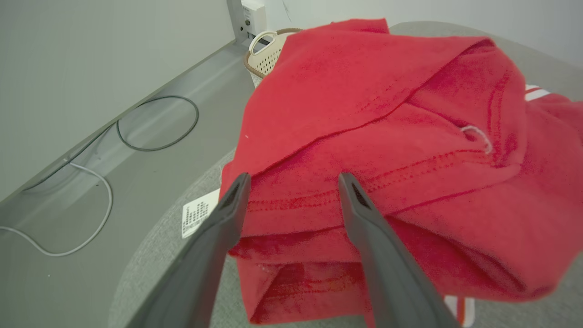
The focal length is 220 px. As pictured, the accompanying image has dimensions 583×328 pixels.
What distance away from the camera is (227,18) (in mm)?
678

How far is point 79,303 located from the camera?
408mm

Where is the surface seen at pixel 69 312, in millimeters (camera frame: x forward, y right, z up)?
(399, -422, -302)

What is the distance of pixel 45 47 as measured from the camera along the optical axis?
402 mm

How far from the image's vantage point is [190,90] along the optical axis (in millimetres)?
753

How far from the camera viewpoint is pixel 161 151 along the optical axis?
0.617 meters

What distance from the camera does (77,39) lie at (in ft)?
1.438

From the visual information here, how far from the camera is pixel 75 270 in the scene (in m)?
0.442

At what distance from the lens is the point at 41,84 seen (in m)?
0.420

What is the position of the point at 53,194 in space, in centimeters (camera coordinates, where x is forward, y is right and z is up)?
(54.3, -60.3, -9.9)
